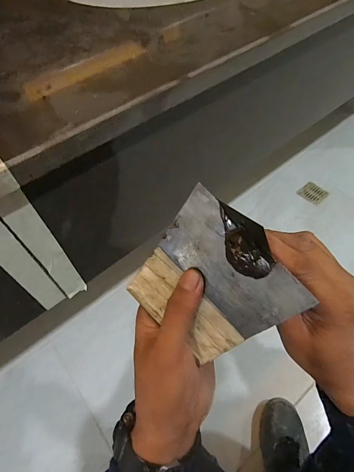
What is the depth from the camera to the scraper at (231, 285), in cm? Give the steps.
Edge pixels: (193, 189), (314, 307)
Real size across the line of sight ≈ 12.1 cm
Size in pixels = √((314 - 193)² + (307 - 189)²) = 169 px
Focal length ≈ 290 px
Depth = focal length · real size / size in pixels = 290 · 12.1 / 169 = 20.8 cm
